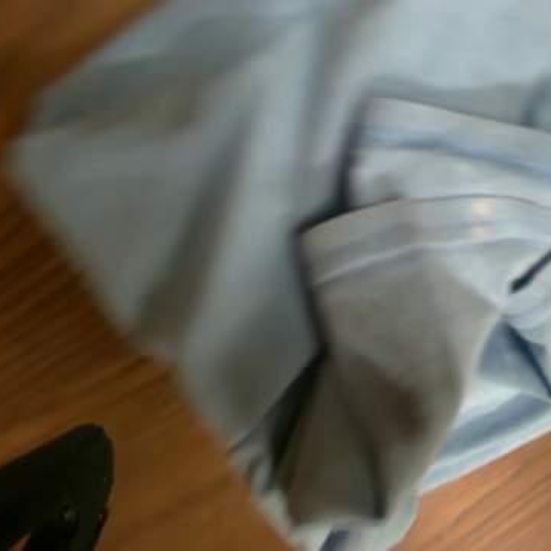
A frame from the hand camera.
[request] In image terms, is the pale blue cloth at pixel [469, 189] left of the end effector?
[reply] no
[request] Determine the axial distance between the fingertips and the pale blue cloth.
[reply] 10.1 cm
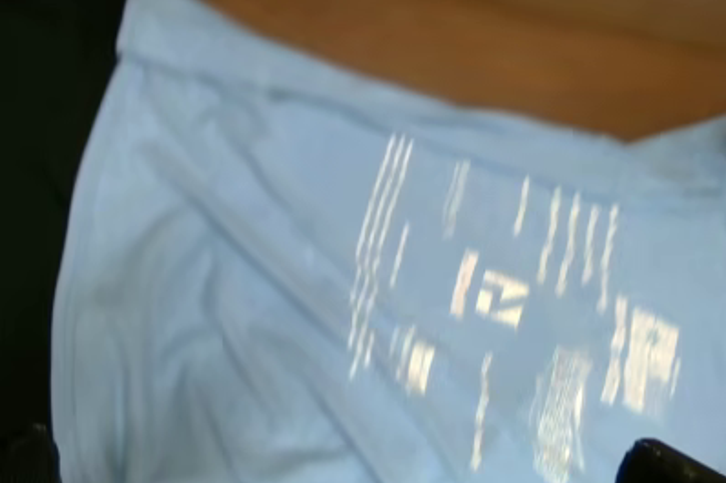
[request] In image terms, is the light blue T-shirt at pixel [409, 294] left of the end effector?
[reply] no
[request] Determine the axial distance between the fingertips and the light blue T-shirt.
[reply] 36.9 cm
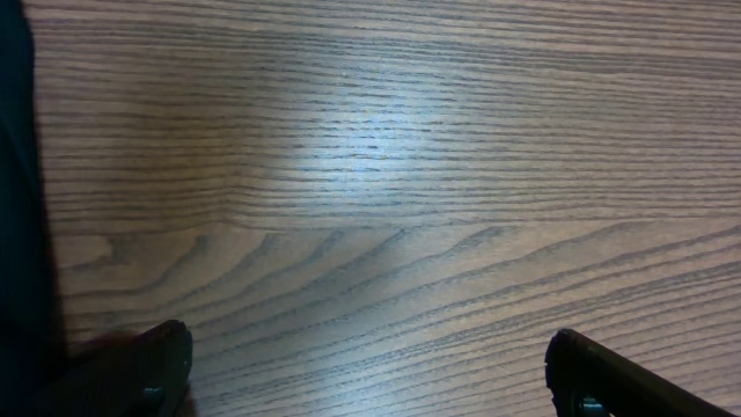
[request] In image terms, is the large black garment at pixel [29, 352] left of the end effector?
[reply] yes
[request] Determine the axial distance between the fingertips and the large black garment.
[reply] 3.4 cm
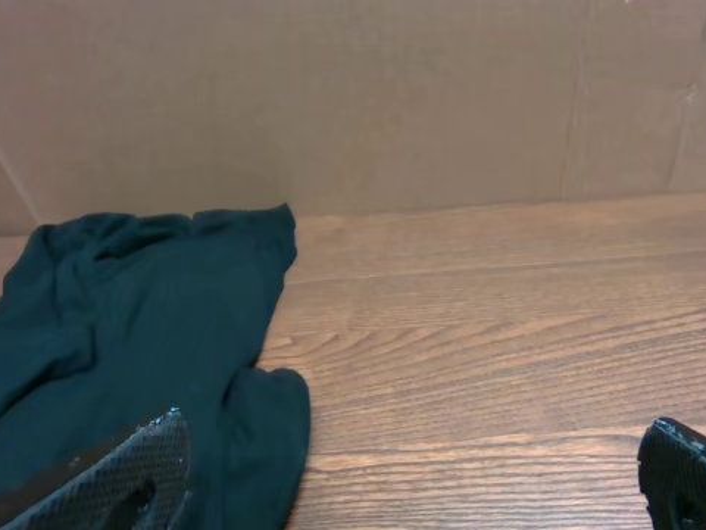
[request] In image terms, is the large black garment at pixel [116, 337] left of the end effector?
[reply] yes
[request] Determine the axial distance between the fingertips and the large black garment.
[reply] 23.3 cm
